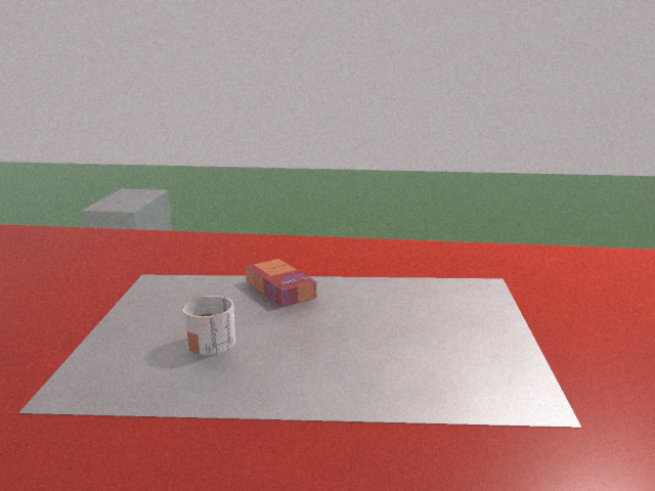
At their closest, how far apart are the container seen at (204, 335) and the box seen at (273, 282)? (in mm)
70mm
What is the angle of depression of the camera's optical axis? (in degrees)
19 deg
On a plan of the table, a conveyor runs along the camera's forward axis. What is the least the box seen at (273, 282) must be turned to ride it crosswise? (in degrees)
57 deg
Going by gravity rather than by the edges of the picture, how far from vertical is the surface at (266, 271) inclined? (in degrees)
90 deg
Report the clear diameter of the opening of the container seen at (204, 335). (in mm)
41mm
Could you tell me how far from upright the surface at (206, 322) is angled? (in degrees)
0 deg
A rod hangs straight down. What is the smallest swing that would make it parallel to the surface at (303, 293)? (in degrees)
0 deg
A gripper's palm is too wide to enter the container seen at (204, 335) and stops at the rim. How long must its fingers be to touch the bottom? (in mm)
33mm
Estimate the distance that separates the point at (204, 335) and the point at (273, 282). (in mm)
123mm
